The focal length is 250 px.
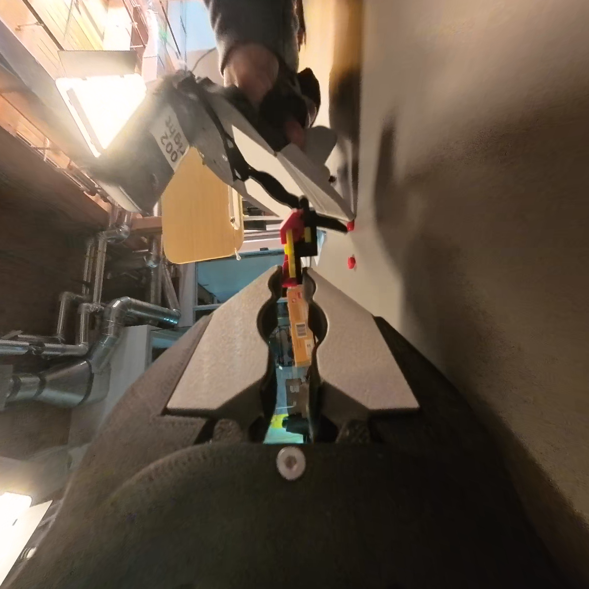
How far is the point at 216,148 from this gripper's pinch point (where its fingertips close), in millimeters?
129

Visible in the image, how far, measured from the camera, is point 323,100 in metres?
0.244

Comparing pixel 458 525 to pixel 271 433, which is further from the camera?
pixel 271 433

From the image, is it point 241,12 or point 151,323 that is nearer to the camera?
point 241,12

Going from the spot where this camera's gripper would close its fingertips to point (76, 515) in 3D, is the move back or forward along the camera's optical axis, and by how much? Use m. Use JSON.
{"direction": "back", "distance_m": 0.106}

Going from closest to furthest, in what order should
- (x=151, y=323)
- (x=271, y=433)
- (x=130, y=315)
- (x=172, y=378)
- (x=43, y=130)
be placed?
(x=172, y=378)
(x=43, y=130)
(x=130, y=315)
(x=151, y=323)
(x=271, y=433)

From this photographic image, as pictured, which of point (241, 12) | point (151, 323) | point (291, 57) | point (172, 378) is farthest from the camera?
point (151, 323)

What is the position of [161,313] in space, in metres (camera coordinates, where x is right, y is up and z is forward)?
(-1.793, -0.262, 3.324)

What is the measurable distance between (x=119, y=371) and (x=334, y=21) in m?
3.371

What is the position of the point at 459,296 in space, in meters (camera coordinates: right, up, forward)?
(0.050, -0.001, 0.075)

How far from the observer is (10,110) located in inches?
87.98

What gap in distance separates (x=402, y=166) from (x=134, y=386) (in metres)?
0.124

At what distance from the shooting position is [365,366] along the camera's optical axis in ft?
0.248

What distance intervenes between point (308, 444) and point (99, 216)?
3830 millimetres

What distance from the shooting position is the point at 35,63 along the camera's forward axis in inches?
77.67

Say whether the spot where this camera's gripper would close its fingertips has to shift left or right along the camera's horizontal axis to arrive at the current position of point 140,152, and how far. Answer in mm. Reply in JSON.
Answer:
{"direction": "left", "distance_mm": 112}

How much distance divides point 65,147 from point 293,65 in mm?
3375

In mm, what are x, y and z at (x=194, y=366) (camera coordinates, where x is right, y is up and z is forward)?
(-31, -22, 75)

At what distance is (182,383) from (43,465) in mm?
2945

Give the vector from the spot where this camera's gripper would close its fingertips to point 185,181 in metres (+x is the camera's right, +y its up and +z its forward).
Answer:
(-0.291, 0.288, 0.508)

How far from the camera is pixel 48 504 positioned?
0.650 m

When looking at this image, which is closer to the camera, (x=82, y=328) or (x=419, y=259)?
(x=419, y=259)

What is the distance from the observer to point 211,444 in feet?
0.173

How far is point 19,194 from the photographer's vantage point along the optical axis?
2194 millimetres

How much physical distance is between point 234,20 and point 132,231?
3.706m

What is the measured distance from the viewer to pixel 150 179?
0.194m

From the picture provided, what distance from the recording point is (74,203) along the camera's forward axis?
8.698ft
